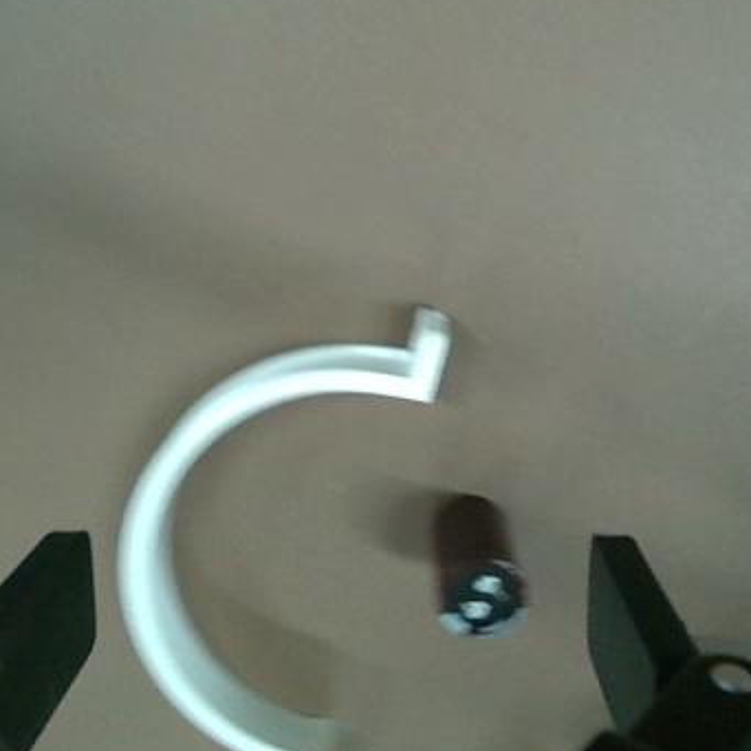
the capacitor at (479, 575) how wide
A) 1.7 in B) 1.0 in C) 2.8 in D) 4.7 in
B
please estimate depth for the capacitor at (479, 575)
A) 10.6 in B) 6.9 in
A
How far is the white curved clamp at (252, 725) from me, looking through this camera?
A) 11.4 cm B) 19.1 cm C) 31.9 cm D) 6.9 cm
C
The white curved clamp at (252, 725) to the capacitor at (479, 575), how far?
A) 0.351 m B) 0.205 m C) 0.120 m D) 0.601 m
C
